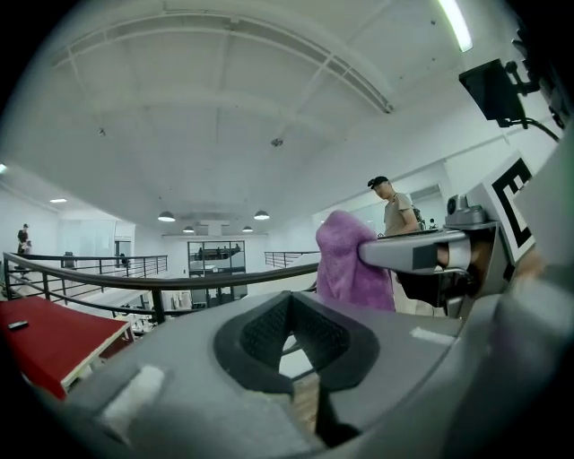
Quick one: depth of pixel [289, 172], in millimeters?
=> about 4189 millimeters
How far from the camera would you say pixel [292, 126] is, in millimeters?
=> about 2447 millimeters
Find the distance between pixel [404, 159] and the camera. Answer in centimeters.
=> about 167.7 centimeters
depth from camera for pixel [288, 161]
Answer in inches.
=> about 143.9 inches
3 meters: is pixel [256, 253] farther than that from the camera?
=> yes
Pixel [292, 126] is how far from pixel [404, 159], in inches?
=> about 85.9 inches
